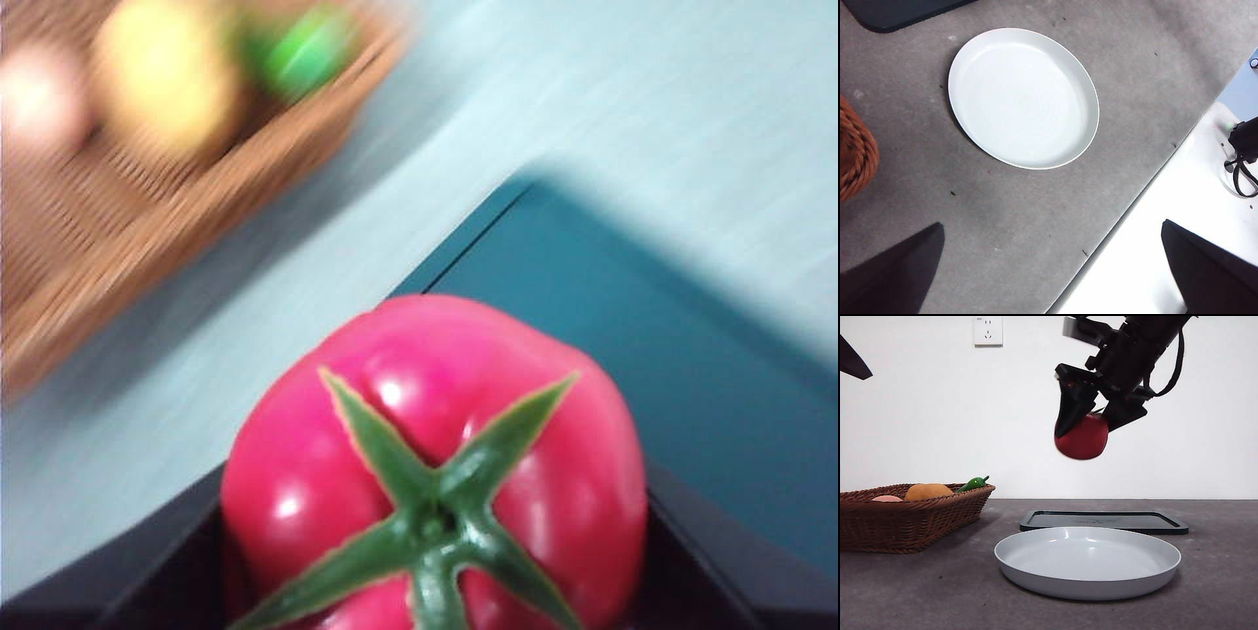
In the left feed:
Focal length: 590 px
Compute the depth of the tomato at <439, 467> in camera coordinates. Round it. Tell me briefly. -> Looks like 8 cm.
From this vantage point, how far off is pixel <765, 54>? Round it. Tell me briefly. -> Looks like 37 cm.
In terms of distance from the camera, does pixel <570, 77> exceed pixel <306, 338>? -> yep
